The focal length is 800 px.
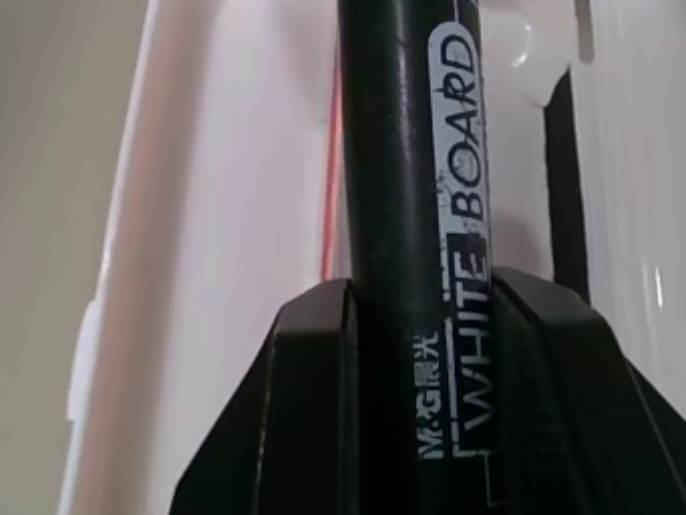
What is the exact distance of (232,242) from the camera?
0.149 meters

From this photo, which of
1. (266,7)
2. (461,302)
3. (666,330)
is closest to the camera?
(461,302)

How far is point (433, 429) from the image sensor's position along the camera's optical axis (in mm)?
86

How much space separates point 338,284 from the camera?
99 millimetres

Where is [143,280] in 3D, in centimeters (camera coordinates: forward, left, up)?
(14.3, 3.6, -0.4)

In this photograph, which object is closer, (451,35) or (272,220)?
(451,35)

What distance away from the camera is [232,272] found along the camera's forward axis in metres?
0.147

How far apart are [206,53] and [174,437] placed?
0.249 feet

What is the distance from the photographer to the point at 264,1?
0.165m

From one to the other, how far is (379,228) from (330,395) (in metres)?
0.028

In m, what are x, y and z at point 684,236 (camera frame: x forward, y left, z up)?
(0.136, -0.060, 0.004)

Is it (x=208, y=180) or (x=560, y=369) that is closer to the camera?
(x=560, y=369)

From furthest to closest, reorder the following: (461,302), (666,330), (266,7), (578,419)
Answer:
1. (266,7)
2. (666,330)
3. (461,302)
4. (578,419)

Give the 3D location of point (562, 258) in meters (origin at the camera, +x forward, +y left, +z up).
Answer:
(0.151, -0.042, 0.000)

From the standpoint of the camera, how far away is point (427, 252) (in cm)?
9.1

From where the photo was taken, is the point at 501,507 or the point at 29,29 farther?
the point at 29,29

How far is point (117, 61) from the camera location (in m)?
0.162

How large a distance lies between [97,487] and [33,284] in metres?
0.039

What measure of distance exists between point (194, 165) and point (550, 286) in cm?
8.3

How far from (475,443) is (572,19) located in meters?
0.116

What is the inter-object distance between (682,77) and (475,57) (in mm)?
64

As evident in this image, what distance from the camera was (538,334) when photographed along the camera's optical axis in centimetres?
7.7

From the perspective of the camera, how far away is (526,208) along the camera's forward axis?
0.526 ft
